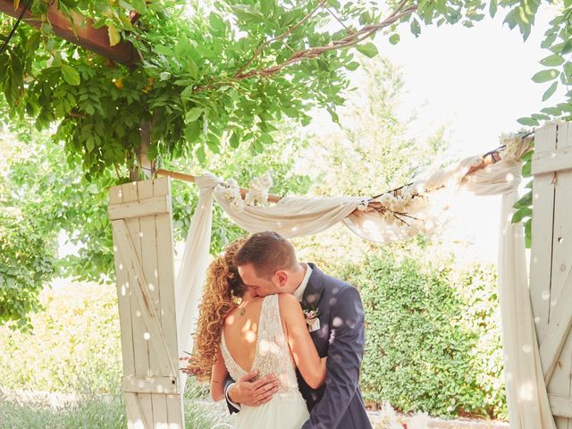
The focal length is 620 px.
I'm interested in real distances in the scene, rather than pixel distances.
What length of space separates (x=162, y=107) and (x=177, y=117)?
11 cm

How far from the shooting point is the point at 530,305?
2.23 metres

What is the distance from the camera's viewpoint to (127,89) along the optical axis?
11.7 feet

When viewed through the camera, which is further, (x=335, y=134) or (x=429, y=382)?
(x=335, y=134)

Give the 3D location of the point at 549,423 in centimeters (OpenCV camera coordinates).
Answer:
(89, 70, 210)

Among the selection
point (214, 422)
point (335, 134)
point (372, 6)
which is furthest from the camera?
point (335, 134)

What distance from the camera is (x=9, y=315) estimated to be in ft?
21.7

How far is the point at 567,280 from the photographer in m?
2.02

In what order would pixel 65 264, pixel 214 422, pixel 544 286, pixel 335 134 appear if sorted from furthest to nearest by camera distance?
pixel 335 134, pixel 65 264, pixel 214 422, pixel 544 286

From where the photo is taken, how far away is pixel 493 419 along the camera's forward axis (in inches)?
273

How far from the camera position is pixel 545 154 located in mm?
2129

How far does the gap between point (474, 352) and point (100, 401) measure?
13.4 ft

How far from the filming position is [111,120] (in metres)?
3.64

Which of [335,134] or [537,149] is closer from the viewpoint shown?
[537,149]

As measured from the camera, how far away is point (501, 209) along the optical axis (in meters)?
2.59

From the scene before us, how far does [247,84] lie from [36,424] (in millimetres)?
2930

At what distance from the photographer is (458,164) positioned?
9.49ft

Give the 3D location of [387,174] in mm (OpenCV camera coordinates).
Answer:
(2129, -835, 13109)

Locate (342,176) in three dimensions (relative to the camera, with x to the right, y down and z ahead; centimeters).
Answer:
(122, -82, 1347)

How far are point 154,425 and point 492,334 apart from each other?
4.42 meters

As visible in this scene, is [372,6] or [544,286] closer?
[544,286]

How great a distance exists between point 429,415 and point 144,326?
16.6ft

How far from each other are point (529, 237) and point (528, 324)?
0.35m
